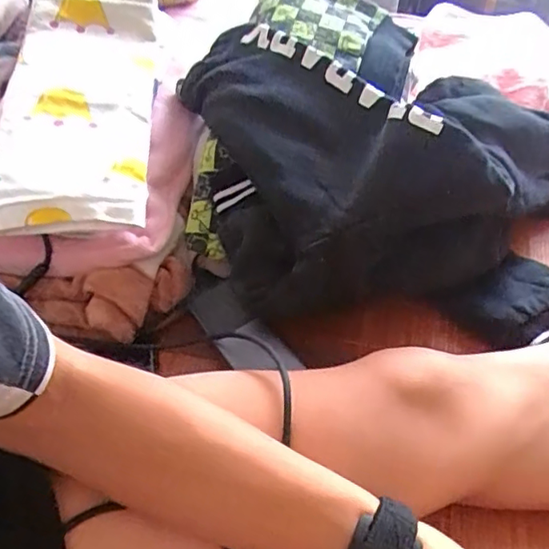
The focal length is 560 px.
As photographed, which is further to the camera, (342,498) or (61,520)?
(61,520)

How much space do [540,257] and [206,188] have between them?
1.181 ft

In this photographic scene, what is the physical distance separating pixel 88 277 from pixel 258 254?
147 millimetres

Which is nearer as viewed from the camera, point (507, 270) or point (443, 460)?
point (443, 460)

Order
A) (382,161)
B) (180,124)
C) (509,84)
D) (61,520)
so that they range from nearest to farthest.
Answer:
(61,520) < (382,161) < (180,124) < (509,84)

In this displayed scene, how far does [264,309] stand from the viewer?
0.491m

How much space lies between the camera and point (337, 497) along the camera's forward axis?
301 mm

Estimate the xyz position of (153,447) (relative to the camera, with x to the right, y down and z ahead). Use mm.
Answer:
(-66, 95, 311)

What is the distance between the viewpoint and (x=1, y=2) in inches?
24.24

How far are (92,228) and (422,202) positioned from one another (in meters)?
0.278

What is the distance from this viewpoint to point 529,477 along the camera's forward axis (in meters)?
0.401

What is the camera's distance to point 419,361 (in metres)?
0.400

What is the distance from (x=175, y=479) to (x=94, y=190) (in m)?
0.272

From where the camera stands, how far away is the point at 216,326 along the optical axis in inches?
20.19

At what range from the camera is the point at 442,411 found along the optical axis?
0.372 m

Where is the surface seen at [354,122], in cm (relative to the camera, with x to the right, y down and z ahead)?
(7.2, -13.5, 50.3)

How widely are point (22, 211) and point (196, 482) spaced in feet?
0.924

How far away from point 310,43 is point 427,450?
0.387 m

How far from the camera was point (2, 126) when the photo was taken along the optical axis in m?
0.515

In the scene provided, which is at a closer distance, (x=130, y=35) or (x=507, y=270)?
(x=507, y=270)

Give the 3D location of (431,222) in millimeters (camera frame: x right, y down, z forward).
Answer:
(136, -45, 481)

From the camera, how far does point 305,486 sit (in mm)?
305

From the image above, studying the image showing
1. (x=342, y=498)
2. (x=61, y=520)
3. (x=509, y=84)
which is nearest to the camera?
(x=342, y=498)
